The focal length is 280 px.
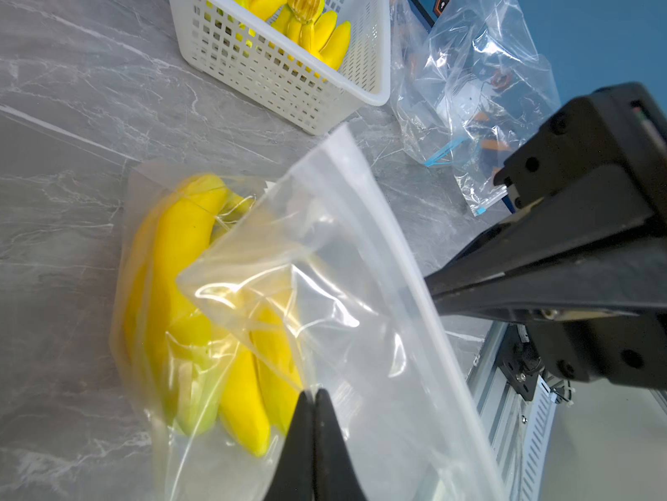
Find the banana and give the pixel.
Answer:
(180,260)

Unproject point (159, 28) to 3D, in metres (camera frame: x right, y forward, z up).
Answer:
(-0.207, 0.317, 0.248)

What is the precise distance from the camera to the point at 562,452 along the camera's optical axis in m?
0.428

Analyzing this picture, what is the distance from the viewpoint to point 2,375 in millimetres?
160

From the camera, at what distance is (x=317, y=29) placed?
1.348 feet

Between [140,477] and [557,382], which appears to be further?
[557,382]

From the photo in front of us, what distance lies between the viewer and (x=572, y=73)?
55.5cm

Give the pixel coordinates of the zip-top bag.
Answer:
(336, 269)

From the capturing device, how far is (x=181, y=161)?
27.2cm

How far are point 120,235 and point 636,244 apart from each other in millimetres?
299

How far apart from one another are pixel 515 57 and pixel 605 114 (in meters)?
0.412

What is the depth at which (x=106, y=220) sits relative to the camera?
219 mm

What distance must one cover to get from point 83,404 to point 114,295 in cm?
6.9

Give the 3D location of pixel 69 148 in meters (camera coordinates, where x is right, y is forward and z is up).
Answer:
(-0.224, 0.223, 0.081)

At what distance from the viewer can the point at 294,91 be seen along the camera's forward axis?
321 mm

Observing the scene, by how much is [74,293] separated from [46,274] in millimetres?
22

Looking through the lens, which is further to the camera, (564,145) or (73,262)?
(73,262)

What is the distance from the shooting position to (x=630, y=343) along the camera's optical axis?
120 mm

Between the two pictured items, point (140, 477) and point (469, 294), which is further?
point (140, 477)
